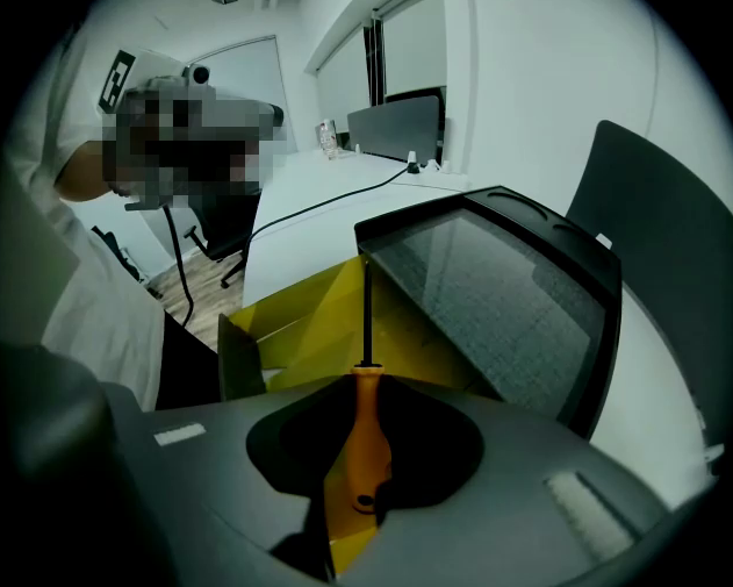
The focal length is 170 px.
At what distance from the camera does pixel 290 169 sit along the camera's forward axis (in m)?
0.835

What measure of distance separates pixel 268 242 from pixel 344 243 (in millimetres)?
155

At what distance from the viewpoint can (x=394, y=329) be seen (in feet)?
0.526

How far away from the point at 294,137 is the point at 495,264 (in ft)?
8.834

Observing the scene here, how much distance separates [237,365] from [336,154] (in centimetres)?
113.6

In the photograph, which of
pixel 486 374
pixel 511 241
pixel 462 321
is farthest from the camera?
pixel 511 241

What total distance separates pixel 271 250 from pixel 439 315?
0.292 metres

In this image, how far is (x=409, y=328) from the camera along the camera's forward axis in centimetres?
15.9

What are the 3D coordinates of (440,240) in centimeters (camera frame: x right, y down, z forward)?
(6.8, -4.9, 14.9)

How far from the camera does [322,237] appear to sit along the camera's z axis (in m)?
0.287

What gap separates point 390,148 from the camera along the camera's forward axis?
25.85 inches

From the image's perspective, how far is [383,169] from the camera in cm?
57.0

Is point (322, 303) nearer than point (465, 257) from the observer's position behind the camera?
No

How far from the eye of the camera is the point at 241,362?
0.398 feet

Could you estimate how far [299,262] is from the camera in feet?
0.818

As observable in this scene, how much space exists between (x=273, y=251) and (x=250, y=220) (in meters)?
1.272

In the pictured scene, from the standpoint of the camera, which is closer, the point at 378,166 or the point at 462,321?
the point at 462,321

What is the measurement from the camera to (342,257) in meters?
0.244

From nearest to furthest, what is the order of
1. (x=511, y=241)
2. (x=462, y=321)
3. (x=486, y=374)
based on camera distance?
(x=486, y=374) < (x=462, y=321) < (x=511, y=241)

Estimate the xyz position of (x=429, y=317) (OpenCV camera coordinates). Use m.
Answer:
(0.038, 0.015, 0.103)

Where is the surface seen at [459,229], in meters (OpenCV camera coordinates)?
(0.093, -0.064, 0.157)

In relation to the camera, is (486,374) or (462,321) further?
(462,321)

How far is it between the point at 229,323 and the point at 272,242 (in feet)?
0.709
